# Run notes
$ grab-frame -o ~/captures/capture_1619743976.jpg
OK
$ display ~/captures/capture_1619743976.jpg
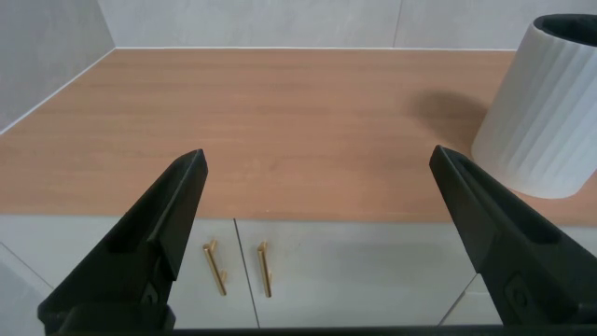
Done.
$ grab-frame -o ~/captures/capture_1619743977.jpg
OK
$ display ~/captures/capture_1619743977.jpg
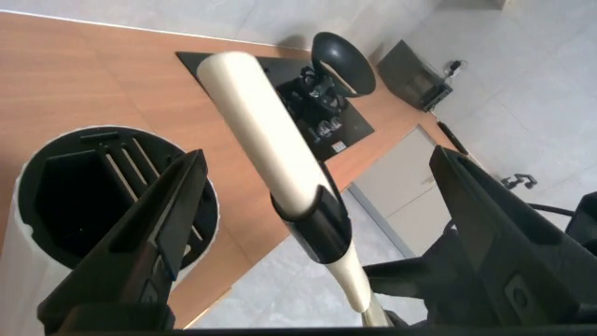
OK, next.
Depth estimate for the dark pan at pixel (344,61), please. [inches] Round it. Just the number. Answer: 45
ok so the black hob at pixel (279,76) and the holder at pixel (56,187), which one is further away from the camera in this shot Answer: black hob
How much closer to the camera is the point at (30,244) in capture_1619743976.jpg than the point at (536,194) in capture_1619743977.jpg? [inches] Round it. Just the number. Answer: 56
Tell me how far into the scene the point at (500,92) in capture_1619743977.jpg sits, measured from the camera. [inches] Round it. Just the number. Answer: 72
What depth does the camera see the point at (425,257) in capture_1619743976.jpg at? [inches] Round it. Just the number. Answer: 18
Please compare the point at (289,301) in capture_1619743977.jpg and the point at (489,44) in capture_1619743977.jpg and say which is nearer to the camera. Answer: point at (289,301) in capture_1619743977.jpg
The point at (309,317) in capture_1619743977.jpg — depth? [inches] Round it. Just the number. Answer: 61
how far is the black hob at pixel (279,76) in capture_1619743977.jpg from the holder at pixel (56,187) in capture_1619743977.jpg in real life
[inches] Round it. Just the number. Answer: 33
